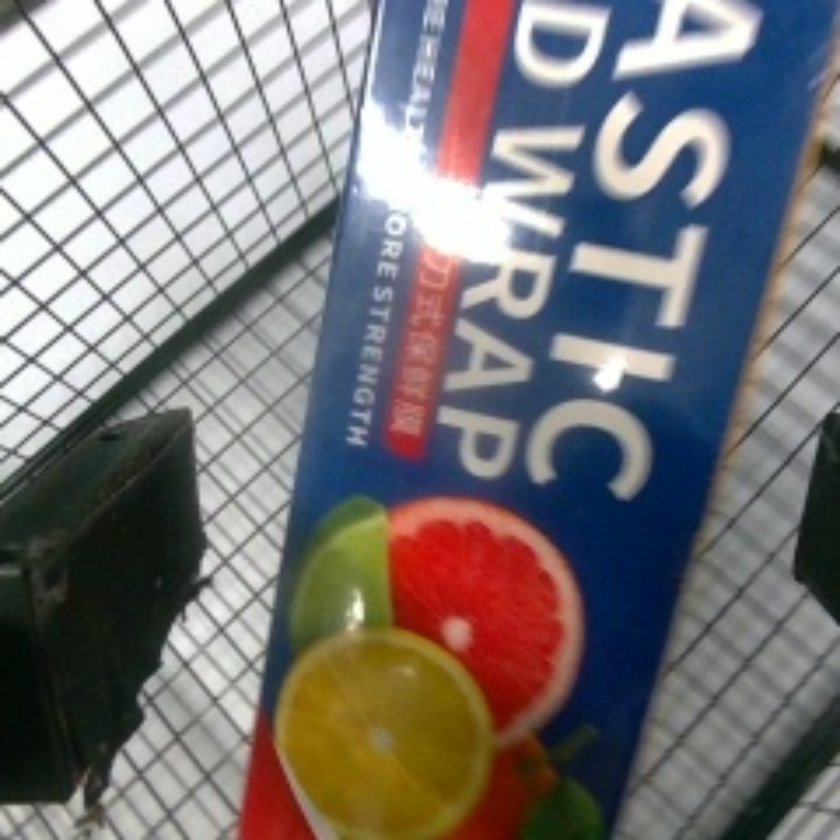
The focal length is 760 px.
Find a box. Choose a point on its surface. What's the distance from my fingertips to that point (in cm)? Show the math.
Where the fingertips would meet: pixel (481, 477), depth ≈ 11.2 cm
Box: pixel (586, 131), depth ≈ 8.5 cm
Forward = object depth − fingertip depth = 8.5 − 11.2 = -2.7 cm
Right of the fingertips ≈ 0.9 cm
Down from the fingertips ≈ -4.1 cm
Distance = √(forward² + right² + down²) = √((-2.7)² + 0.9² + (-4.1)²) = 5.0 cm
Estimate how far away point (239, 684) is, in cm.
20.1
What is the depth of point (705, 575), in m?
0.202
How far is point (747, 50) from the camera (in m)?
0.081
